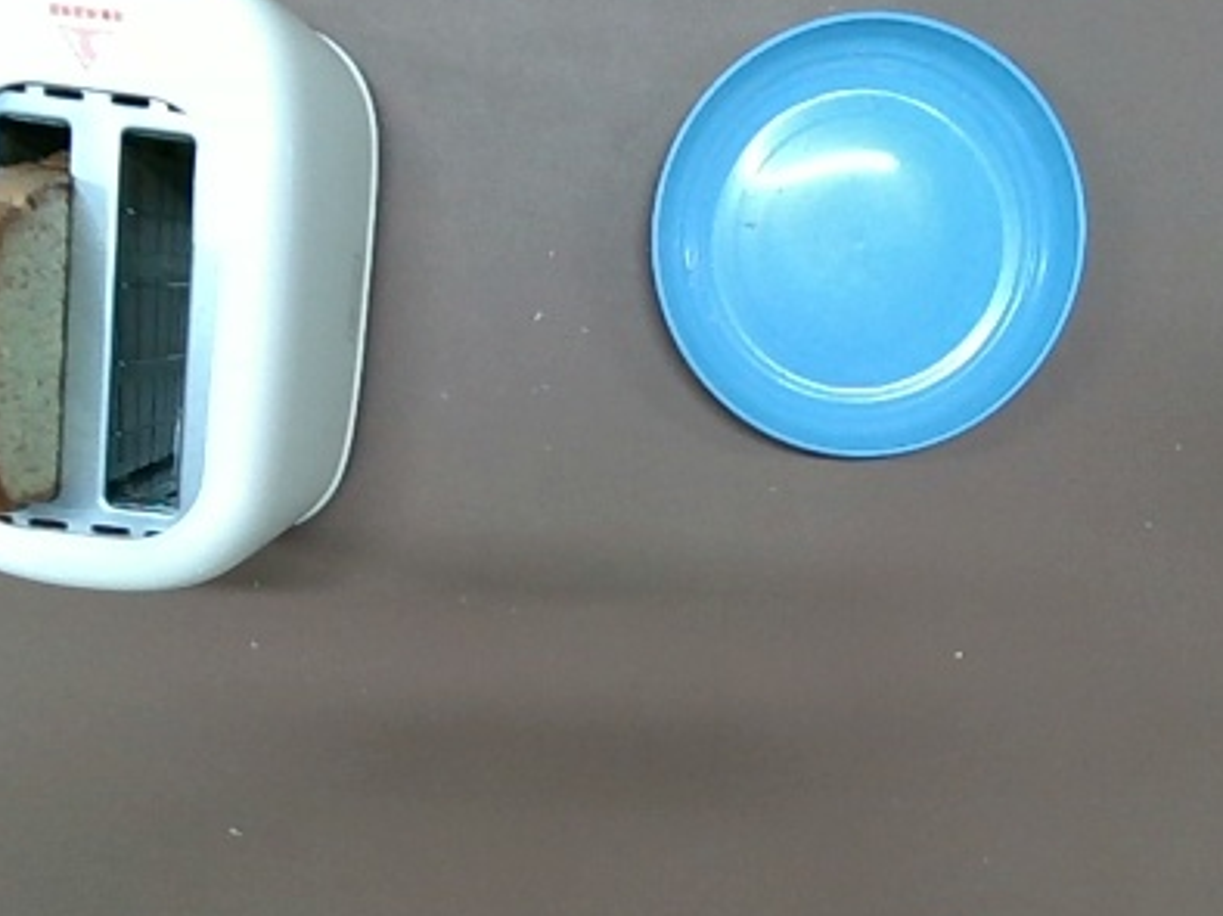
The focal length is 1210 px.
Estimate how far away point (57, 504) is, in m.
0.417
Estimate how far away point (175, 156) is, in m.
0.436
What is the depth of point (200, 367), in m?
0.411
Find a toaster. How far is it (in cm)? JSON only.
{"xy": [212, 119], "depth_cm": 39.7}
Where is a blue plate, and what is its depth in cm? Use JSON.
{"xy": [873, 187], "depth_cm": 55.8}
